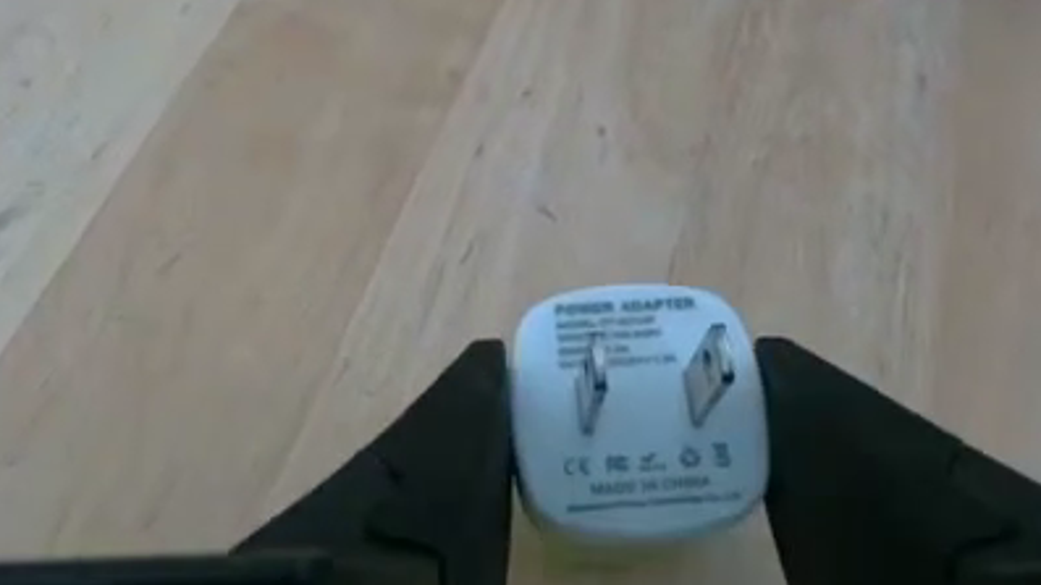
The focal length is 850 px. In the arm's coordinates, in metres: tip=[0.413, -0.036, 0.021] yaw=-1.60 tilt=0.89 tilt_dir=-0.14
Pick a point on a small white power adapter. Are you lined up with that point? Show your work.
Small white power adapter: pixel (641, 407)
Where the gripper would land if lowered vertically: (628, 369)
Offset right in the picture ≈ -0.001 m
Offset up in the picture ≈ -0.009 m
Picture right, in the arm's axes = (cos(yaw), sin(yaw)) = (cos(-1.60), sin(-1.60)) = (-0.029, -1.000)
Picture up, in the arm's axes = (-sin(yaw), cos(yaw)) = (1.000, -0.029)
Move = offset right * picture right + offset up * picture up = -0.001 * (-0.029, -1.000) + (-0.009) * (1.000, -0.029) = (-0.009, 0.001) m
Target = tip + move = (0.413, -0.036) + (-0.009, 0.001) = (0.404, -0.035) m
Distance to move = sqrt((-0.009)^2 + 0.001^2) = 0.009 m
Lined up (within 0.02 m)? 0.009 < 0.02, so yes
